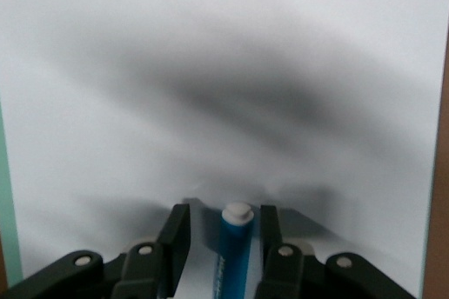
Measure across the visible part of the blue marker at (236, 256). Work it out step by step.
Real size ≈ 1.4 cm
Endpoints: (218, 255), (248, 258)
Apparent size = √((248 − 218)² + (258 − 255)²) = 30 px
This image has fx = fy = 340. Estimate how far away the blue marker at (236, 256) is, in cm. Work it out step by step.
Distance = focal length × real size ÷ apparent size = 340 × 1.4 ÷ 30 = 15.9 cm
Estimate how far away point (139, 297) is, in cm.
8.8
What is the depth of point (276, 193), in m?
0.165
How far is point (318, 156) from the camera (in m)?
0.160
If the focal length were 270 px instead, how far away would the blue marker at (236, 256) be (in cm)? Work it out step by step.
Distance = focal length × real size ÷ apparent size = 270 × 1.4 ÷ 30 = 12.6 cm
